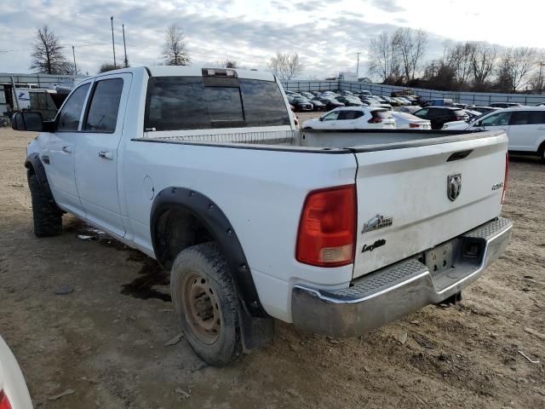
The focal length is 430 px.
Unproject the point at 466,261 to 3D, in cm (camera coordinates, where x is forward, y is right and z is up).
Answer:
(286, 129, -38)

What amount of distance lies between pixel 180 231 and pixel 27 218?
4.61m

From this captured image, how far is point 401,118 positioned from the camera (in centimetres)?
1830

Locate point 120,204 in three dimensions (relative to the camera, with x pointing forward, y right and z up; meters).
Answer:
(3.62, -1.29, 0.00)

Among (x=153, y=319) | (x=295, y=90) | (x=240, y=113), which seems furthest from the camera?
(x=295, y=90)

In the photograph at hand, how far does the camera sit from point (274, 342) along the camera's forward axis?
3.25m

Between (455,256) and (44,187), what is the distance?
4636mm

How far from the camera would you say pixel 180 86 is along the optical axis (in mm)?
3795

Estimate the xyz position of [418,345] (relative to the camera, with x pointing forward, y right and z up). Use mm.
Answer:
(3135, 1068, -1031)

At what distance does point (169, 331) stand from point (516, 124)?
13.2 metres

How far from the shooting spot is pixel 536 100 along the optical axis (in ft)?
178

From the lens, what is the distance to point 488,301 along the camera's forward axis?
3791mm

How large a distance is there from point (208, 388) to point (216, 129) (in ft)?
7.46

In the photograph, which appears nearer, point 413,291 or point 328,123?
point 413,291

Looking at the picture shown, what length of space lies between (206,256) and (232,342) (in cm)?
56

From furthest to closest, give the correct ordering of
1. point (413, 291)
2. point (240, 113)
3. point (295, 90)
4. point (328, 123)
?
point (295, 90), point (328, 123), point (240, 113), point (413, 291)

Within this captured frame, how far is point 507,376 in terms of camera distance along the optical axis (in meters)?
2.76

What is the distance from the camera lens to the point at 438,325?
339cm

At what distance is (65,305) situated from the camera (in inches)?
152

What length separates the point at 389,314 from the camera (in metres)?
2.19

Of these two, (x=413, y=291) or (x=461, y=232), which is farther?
(x=461, y=232)

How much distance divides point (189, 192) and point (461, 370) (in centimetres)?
213

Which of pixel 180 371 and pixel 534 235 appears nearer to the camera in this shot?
pixel 180 371
